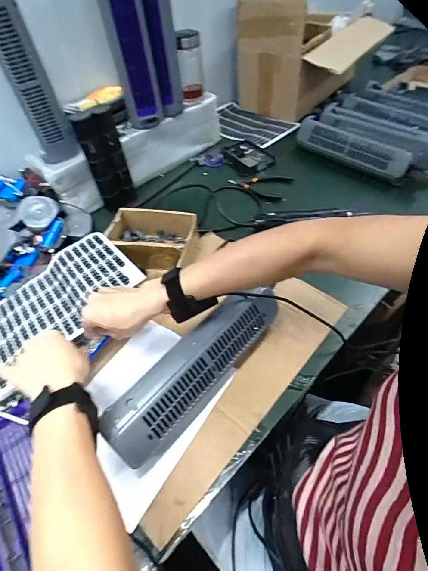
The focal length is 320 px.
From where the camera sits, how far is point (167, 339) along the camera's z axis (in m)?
0.522

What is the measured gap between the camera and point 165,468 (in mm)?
414

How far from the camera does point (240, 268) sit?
379mm

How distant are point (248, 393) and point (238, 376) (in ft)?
0.097

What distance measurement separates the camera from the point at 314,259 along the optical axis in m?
0.369

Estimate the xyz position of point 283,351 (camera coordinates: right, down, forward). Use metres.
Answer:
(0.110, 0.104, 0.511)

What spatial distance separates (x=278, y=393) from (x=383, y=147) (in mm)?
650

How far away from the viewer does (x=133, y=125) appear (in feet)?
2.636

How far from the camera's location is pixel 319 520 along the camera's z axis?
405mm

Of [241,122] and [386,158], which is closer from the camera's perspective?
[386,158]

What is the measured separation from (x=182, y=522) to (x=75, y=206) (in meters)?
0.659

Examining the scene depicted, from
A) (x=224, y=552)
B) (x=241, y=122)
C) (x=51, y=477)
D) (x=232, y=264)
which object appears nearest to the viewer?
(x=51, y=477)

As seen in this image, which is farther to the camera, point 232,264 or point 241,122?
point 241,122

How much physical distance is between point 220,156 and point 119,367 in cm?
65.2

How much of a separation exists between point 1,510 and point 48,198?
0.566 metres

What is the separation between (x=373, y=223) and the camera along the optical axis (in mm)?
331

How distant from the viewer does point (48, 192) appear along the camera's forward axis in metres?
0.716

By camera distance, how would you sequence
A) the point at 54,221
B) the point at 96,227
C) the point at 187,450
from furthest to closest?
the point at 96,227, the point at 54,221, the point at 187,450

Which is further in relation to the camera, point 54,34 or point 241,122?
point 241,122

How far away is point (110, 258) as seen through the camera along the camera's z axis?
56.5 cm

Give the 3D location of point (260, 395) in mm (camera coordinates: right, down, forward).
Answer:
(68, 161, 471)

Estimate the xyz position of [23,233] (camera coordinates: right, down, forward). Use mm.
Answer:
(-400, -109, 678)

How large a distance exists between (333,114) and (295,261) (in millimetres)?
676
